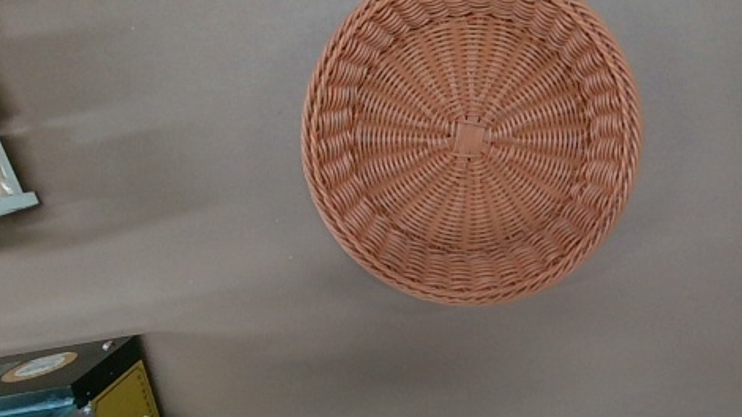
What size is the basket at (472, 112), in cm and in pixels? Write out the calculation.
True size: about 29.0 cm
Opposite edges: (350, 254), (591, 13)
Apparent size = sqrt((591 - 350)^2 + (254 - 13)^2) = 341 px
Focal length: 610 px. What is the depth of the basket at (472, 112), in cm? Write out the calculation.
Distance from the camera = focal length * true size / apparent size = 610 * 29.0 / 341 = 51.9 cm
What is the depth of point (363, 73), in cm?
54.9
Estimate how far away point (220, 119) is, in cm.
57.7
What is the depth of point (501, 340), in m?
0.627
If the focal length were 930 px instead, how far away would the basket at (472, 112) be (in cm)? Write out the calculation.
Distance from the camera = focal length * true size / apparent size = 930 * 29.0 / 341 = 79.1 cm
